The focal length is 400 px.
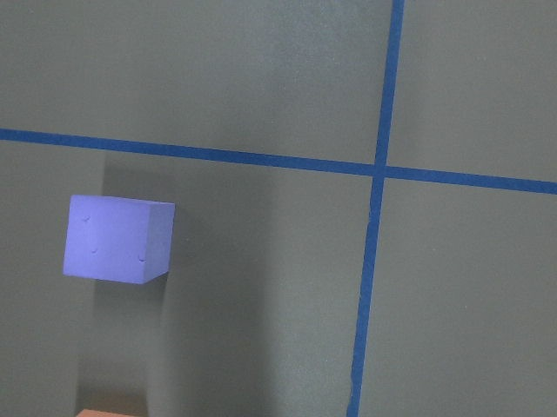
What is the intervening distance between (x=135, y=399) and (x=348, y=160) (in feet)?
0.939

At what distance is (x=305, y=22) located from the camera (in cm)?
35.0

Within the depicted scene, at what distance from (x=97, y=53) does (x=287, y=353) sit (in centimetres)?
31.6

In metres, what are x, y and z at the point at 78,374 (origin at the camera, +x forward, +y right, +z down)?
(0.362, -0.181, 0.152)

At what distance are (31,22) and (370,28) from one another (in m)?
0.303

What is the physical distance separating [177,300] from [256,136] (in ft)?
0.530

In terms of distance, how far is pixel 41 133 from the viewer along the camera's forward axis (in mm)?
362

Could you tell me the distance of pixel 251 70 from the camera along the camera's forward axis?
352 millimetres

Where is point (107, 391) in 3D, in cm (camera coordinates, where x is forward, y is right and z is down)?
(36.1, -15.4, 16.7)

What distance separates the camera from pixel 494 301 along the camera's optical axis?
0.345 meters

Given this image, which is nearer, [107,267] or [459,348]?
[107,267]

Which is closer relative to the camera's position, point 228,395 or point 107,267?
point 107,267

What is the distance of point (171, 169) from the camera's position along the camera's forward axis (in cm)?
35.7

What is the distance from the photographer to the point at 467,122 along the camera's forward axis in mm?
344

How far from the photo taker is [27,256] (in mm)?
364

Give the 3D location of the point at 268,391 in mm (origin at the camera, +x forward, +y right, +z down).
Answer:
(355, -9, 164)

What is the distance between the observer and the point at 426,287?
34.8 centimetres

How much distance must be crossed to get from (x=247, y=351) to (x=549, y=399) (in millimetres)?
265

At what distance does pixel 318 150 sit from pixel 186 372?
0.752 feet

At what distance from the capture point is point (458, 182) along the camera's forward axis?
0.346 meters

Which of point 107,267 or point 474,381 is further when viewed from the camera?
point 474,381
